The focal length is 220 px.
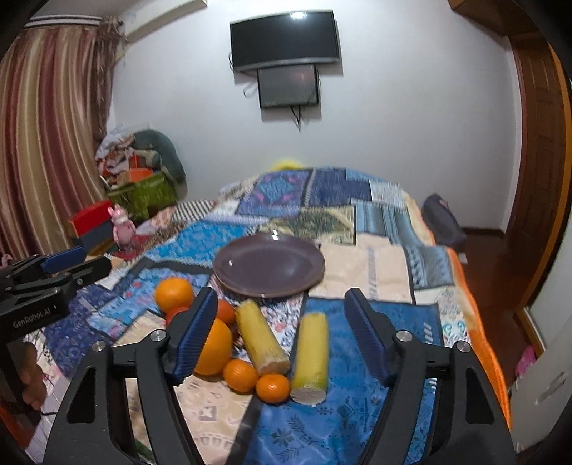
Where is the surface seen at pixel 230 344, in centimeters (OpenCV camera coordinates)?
(-5.3, 11.5, 21.5)

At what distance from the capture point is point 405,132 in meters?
1.243

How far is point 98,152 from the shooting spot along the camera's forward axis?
1.385 meters

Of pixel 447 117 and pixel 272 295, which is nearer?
pixel 272 295

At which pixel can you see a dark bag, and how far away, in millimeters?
(441, 222), 1243 millimeters

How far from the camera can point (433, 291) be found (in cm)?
28.3

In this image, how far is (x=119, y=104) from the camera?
1.457 meters

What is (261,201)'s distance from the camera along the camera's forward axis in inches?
27.95

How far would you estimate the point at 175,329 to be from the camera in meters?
0.078

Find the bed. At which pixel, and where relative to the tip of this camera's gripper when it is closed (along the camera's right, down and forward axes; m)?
(378, 250), offset (0.181, -0.013, 0.247)

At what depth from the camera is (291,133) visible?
1.423 m

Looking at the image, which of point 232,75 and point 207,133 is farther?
point 207,133

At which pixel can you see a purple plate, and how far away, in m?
[268,267], 0.394 m

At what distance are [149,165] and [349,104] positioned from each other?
154.0 centimetres

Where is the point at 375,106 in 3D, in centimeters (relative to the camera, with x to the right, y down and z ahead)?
(65.2, -89.1, 120.9)

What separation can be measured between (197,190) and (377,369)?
190.0 cm

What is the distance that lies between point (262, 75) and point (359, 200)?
1.163 metres

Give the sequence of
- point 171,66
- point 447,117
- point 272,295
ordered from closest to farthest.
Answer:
point 272,295, point 447,117, point 171,66

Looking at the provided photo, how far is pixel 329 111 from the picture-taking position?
129.9 cm

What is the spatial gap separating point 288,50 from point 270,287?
58.64 inches
